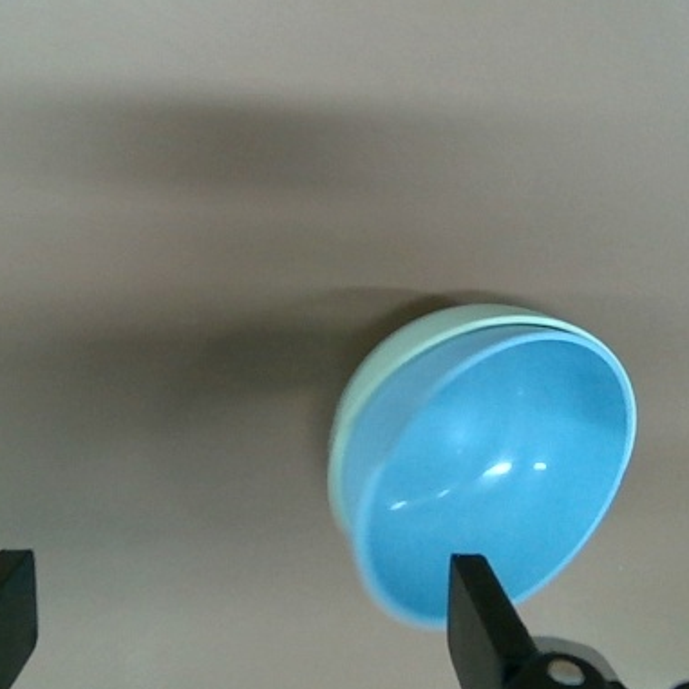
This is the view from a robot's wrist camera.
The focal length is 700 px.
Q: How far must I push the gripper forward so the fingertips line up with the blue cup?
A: ~7 inches.
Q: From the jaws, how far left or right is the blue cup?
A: 4 inches right.
